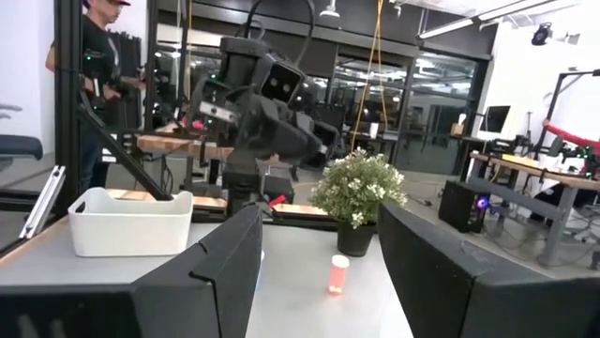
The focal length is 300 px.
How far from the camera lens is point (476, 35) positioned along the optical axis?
463.0 cm

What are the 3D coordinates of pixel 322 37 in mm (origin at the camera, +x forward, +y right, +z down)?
(4364, 364, -1849)

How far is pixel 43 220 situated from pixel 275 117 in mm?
539

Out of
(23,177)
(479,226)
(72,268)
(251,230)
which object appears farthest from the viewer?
(479,226)

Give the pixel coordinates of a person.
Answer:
[98,75]

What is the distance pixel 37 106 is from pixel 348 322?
11.995 ft

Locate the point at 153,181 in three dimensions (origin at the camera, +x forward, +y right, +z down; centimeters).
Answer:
(66.3, -31.4, 3.3)

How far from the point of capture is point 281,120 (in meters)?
0.303

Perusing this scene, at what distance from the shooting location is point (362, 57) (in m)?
4.514

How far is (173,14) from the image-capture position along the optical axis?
11.068ft

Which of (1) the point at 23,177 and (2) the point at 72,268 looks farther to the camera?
(1) the point at 23,177

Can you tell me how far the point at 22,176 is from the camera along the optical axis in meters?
2.770

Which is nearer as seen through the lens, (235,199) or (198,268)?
(198,268)

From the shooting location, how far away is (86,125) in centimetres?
61.0

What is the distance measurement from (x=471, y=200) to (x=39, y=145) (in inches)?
152.69

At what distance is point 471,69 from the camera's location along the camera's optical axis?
15.622 ft

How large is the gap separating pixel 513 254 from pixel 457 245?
130.90 inches

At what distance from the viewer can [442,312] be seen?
0.068 metres
